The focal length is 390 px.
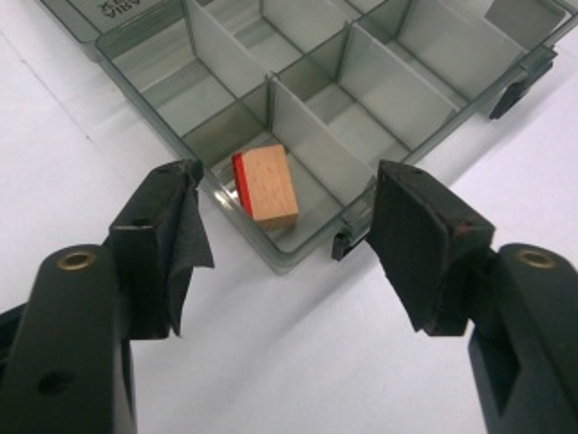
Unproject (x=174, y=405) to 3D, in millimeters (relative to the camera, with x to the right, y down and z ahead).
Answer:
(-47, 77, 157)

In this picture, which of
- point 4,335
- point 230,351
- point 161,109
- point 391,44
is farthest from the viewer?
point 391,44

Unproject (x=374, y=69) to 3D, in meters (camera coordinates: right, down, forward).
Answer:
(0.040, -0.070, 0.189)

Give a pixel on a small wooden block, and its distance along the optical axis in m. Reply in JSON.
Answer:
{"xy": [270, 183], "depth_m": 0.176}

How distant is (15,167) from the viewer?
7.36 inches

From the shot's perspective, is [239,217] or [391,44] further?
[391,44]

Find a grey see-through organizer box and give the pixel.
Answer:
(353, 82)

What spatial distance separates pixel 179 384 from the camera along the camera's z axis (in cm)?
16.0

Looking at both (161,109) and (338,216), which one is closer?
(338,216)

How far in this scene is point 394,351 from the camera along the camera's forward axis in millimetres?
172

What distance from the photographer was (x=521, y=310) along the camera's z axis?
6.6cm

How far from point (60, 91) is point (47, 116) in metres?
0.02

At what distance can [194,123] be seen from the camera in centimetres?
20.3

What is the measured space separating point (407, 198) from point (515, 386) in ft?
0.14

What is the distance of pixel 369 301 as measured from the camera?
7.04 inches

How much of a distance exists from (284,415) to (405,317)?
0.220ft

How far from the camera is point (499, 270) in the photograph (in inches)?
3.02

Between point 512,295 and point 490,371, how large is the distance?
0.049 feet

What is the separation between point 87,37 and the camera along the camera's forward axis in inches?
7.69
